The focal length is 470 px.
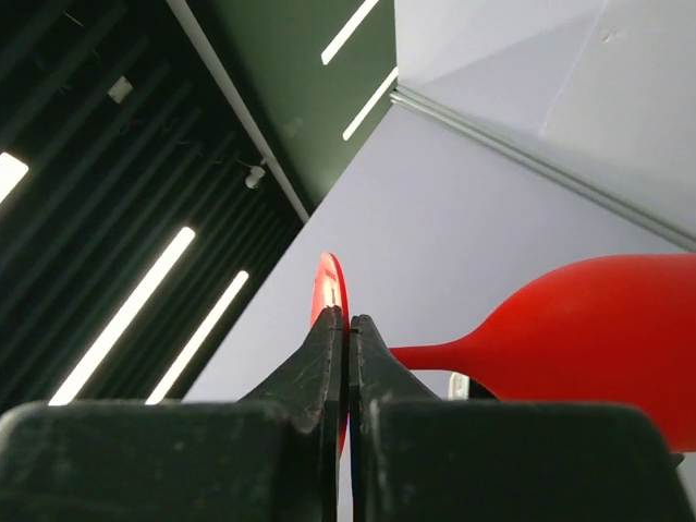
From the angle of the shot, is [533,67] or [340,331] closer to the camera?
[340,331]

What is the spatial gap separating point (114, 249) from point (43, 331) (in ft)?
1.45

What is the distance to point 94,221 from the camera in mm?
1904

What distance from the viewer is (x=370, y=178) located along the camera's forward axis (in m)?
1.04

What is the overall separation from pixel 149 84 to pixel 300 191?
1.23 m

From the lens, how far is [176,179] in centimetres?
213.0

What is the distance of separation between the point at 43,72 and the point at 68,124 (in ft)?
0.55

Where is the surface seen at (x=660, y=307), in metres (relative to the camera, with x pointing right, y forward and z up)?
(0.090, 0.133, -0.014)

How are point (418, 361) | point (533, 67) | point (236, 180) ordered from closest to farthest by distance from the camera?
point (418, 361) < point (533, 67) < point (236, 180)

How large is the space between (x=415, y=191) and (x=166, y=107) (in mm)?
1274

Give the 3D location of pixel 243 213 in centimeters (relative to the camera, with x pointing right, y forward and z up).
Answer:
(-59.6, 270.6, 27.3)

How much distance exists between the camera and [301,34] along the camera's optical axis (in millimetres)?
2140

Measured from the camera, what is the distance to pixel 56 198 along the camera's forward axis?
5.390 ft

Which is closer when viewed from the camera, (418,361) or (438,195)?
(418,361)

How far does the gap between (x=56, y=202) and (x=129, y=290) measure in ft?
2.27

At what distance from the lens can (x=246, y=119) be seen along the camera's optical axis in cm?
214.6

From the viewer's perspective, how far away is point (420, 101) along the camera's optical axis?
105.7 cm

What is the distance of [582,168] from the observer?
94.1 cm

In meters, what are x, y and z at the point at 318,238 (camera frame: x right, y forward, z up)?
(-0.063, 1.018, 0.049)

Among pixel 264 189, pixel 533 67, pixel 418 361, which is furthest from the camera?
pixel 264 189

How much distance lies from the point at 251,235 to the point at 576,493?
2930 mm

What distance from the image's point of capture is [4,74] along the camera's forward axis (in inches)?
52.20

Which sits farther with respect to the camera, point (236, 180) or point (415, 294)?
point (236, 180)
